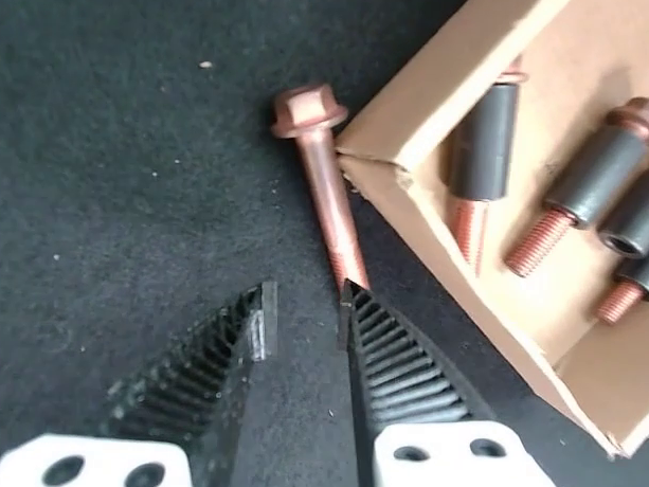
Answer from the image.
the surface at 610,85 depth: 16 centimetres
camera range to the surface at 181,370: 9 centimetres
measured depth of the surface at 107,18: 11 centimetres
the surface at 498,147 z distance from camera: 14 centimetres
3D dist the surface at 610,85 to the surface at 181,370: 15 centimetres
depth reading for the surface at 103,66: 11 centimetres
